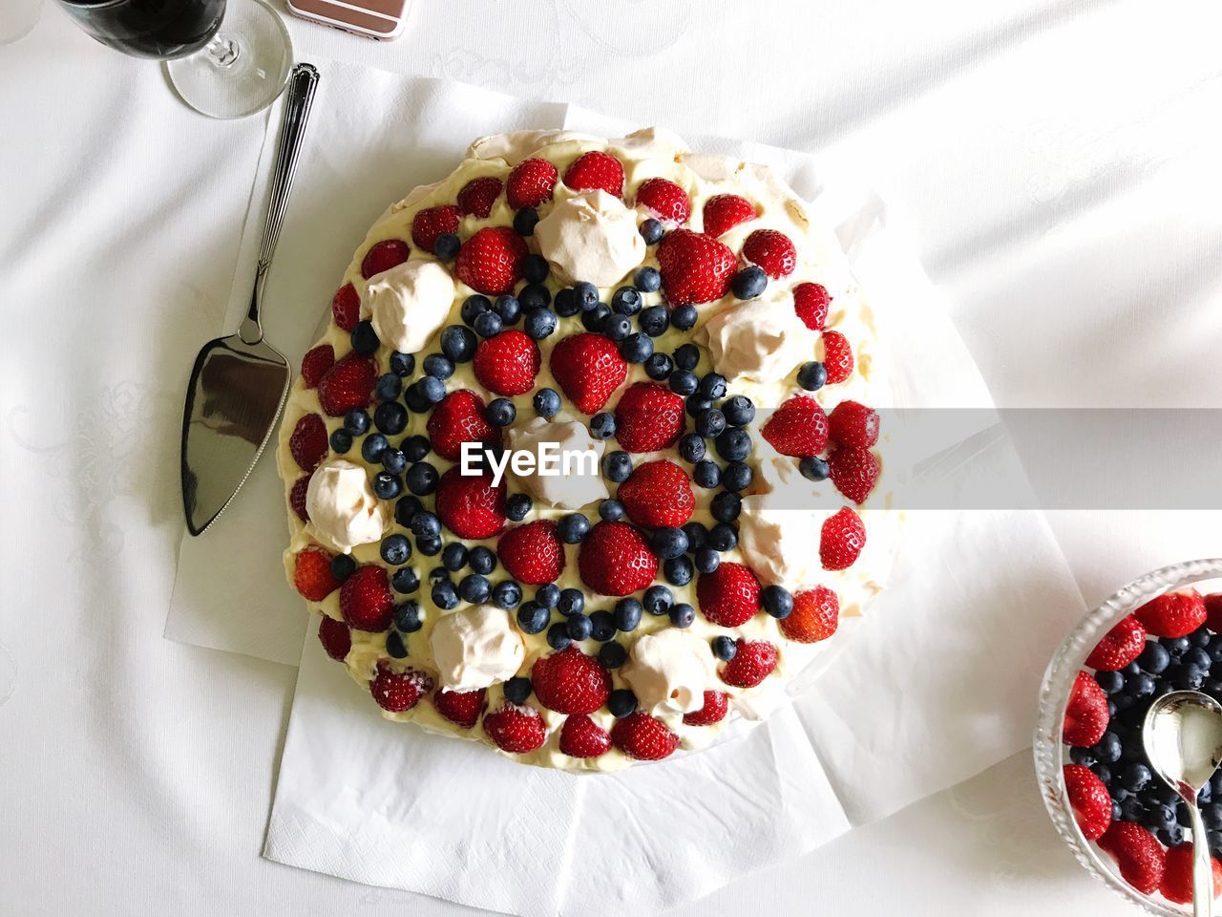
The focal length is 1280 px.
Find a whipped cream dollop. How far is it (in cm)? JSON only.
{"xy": [758, 339], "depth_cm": 62.6}
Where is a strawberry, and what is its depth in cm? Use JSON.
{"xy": [588, 370], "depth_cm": 62.8}
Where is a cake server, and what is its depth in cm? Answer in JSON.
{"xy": [241, 357], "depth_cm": 74.0}
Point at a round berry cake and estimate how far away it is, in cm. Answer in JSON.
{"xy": [585, 448], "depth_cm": 63.4}
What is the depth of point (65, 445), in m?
0.762
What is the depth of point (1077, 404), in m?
0.762
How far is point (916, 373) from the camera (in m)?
0.752
